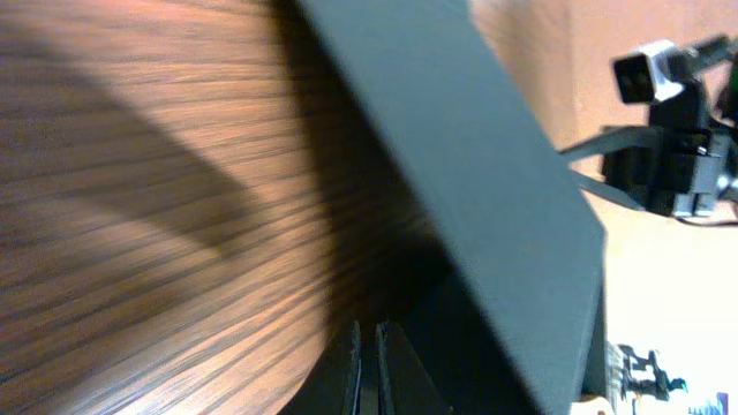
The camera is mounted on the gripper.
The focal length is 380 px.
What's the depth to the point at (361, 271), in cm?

About 16.2 centimeters.

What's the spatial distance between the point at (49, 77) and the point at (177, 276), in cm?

About 5.2 centimeters.

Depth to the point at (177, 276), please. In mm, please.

About 97 millimeters.

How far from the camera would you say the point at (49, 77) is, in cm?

About 7.6 centimeters.

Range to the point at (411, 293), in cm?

About 19.8 centimeters.

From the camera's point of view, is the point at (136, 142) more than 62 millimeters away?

Yes.

